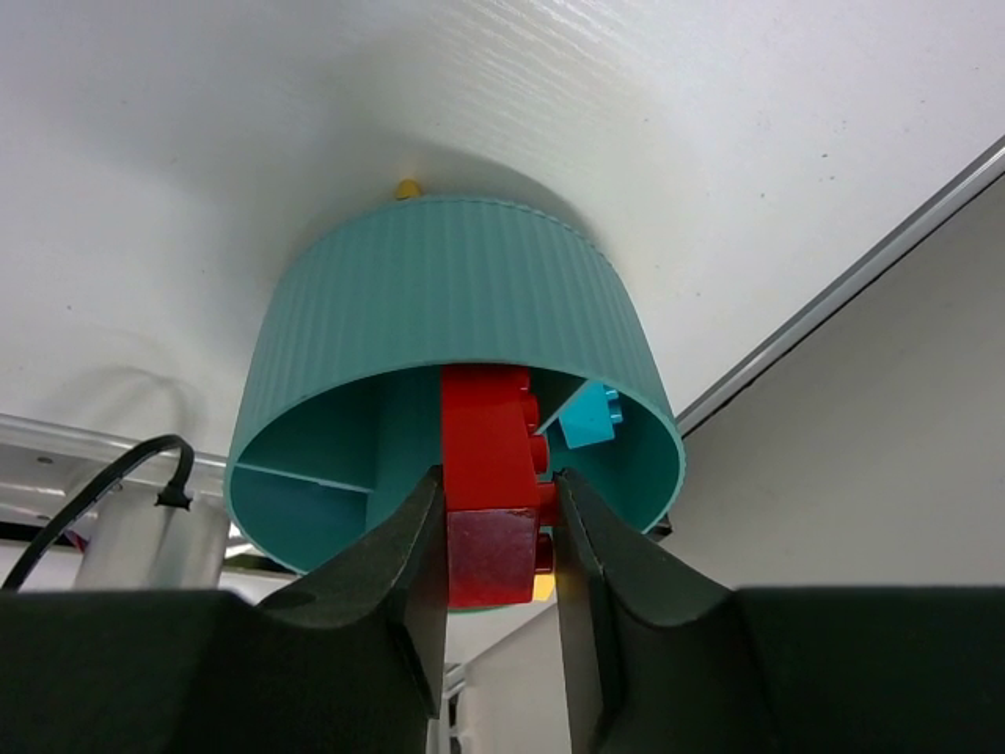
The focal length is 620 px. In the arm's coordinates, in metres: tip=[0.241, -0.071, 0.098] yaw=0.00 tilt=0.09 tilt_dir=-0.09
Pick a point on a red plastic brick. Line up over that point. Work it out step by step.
Red plastic brick: at (487, 424)
Going straight down, the gripper lands at: (502, 474)
Offset right in the picture ≈ -0.003 m
Offset up in the picture ≈ 0.011 m
Picture right, in the arm's axes = (cos(yaw), sin(yaw)) = (cos(0.00), sin(0.00)) = (1.000, 0.000)
Picture up, in the arm's axes = (-sin(yaw), cos(yaw)) = (0.000, 1.000)
Move = offset right × picture right + offset up × picture up = -0.003 × (1.000, 0.000) + 0.011 × (0.000, 1.000) = (-0.003, 0.011) m
Target = tip + move = (0.241, -0.071) + (-0.003, 0.011) = (0.238, -0.060) m
Distance to move = √((-0.003)² + 0.011²) = 0.011 m
Lined up before moving (within 0.02 m)? 0.011 < 0.02, so yes
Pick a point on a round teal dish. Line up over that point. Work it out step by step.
Round teal dish: at (440, 283)
Going straight down, the gripper lands at: (502, 474)
Offset right in the picture ≈ -0.012 m
Offset up in the picture ≈ 0.018 m
Picture right, in the arm's axes = (cos(yaw), sin(yaw)) = (cos(0.00), sin(0.00)) = (1.000, 0.000)
Picture up, in the arm's axes = (-sin(yaw), cos(yaw)) = (0.000, 1.000)
Move = offset right × picture right + offset up × picture up = -0.012 × (1.000, 0.000) + 0.018 × (0.000, 1.000) = (-0.012, 0.018) m
Target = tip + move = (0.241, -0.071) + (-0.012, 0.018) = (0.229, -0.053) m
Distance to move = √((-0.012)² + 0.018²) = 0.022 m
Lined up before moving (within 0.02 m)? 0.022 ≥ 0.02, so no
